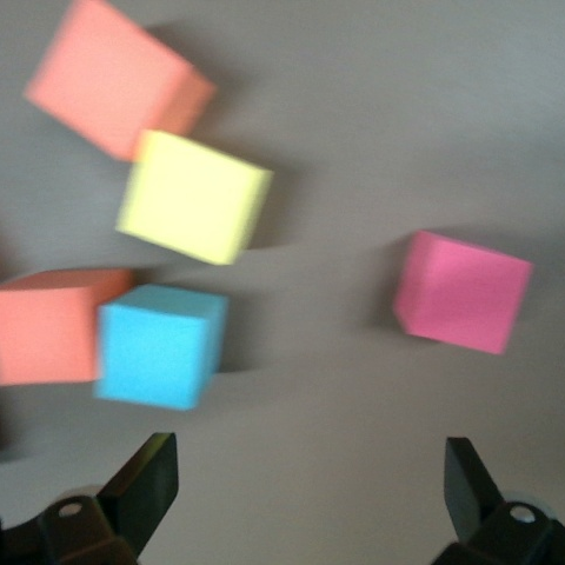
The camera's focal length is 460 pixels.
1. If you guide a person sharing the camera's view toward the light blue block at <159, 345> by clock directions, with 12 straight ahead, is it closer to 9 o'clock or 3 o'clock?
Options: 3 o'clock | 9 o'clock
9 o'clock
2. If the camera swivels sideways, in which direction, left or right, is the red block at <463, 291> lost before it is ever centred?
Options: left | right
left
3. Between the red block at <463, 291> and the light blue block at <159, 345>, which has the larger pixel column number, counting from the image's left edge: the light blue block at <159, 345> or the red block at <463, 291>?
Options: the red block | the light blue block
the red block
